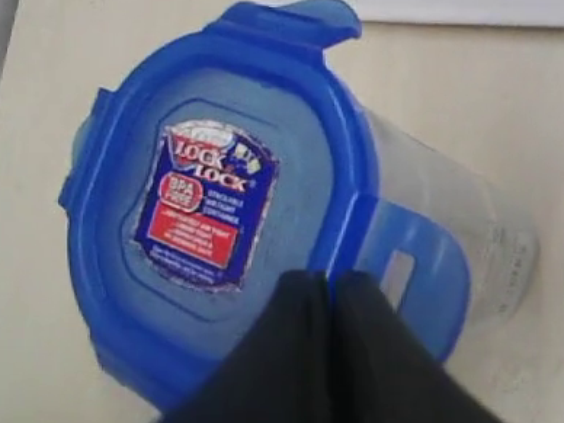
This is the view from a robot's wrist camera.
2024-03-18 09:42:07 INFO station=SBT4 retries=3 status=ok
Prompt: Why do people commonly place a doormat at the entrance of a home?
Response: A doormat allows people to wipe dirt and moisture from their shoes before entering.

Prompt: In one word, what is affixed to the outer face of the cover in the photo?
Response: Label

Prompt: Distance of the point at (32, 324) from the lens? A rough figure will do. Use a full sentence.
Response: Measured from the camera, the point at (32, 324) is 459 millimetres away.

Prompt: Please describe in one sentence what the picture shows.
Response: The picture shows a clear plastic container with a blue-rimmed lid on a pale surface, with a dark, blurred shape at the lower edge.

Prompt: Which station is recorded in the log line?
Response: The station recorded is SBT4.

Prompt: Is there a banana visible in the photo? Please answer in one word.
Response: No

